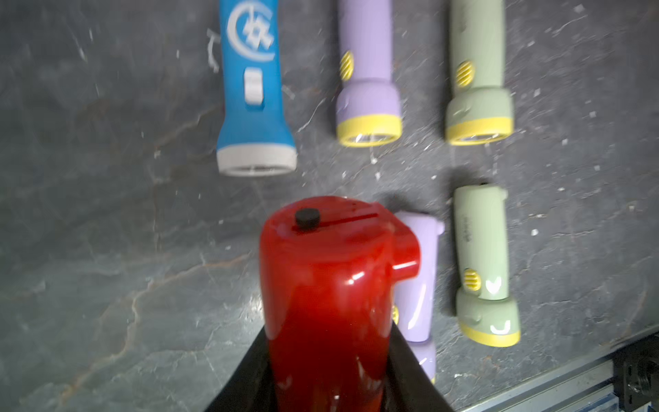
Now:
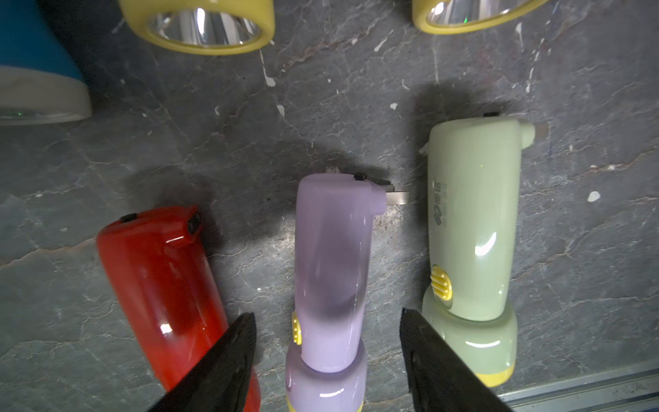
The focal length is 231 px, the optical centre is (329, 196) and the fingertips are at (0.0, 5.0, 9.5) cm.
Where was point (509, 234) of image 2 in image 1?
[504, 246]
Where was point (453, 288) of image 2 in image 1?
[480, 280]
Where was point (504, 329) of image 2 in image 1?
[510, 303]
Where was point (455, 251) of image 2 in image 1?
[478, 256]
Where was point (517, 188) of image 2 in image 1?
[503, 221]
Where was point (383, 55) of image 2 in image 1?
[429, 152]
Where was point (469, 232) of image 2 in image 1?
[485, 244]
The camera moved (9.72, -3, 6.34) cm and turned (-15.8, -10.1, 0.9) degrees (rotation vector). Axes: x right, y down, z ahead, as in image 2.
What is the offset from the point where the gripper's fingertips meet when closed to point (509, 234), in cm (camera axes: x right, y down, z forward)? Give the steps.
In image 1: (504, 246)
Lens distortion: small
Corrected for the turn = (504, 246) rotated by (15.8, 10.1, -0.9) degrees = (574, 181)
Shift in x = 574 - 509 = 65 px
Pixels from centre = 574 - 329 = 245 px
Depth = (focal length * move right - pixels from centre * move ahead) / shift = (231 * 9.72 - 245 * 6.34) / 65 = (2245.32 - 1553.3) / 65 = 692.02 / 65 = 10.6 cm
Right of the camera = (x - centre x) * depth / focal length = (509 - 329) * 10.6 / 231 = 8.3 cm
Down from the camera = (y - centre y) * depth / focal length = (234 - 196) * 10.6 / 231 = 1.7 cm
From the fingertips = (right, down, depth) - fingertips = (8.3, 1.7, 10.6) - (0.0, 5.0, 9.5) = (8.3, -3.3, 1.1) cm
If I closed now, would that point be between the fingertips? no
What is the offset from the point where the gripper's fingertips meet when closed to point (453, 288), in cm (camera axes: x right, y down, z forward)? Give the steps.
In image 1: (480, 280)
Lens distortion: small
Corrected for the turn = (480, 280) rotated by (15.8, 10.1, -0.9) degrees = (535, 217)
Shift in x = 535 - 453 = 82 px
Pixels from centre = 535 - 329 = 206 px
Depth = (focal length * move right - pixels from centre * move ahead) / shift = (231 * 9.72 - 206 * 6.34) / 82 = (2245.32 - 1306.04) / 82 = 939.28 / 82 = 11.5 cm
Right of the camera ~ 6.2 cm
Down from the camera ~ 4.3 cm
From the fingertips = (right, down, depth) - fingertips = (6.2, 4.3, 11.5) - (0.0, 5.0, 9.5) = (6.2, -0.7, 2.0) cm
If I closed now, would that point be between the fingertips? no
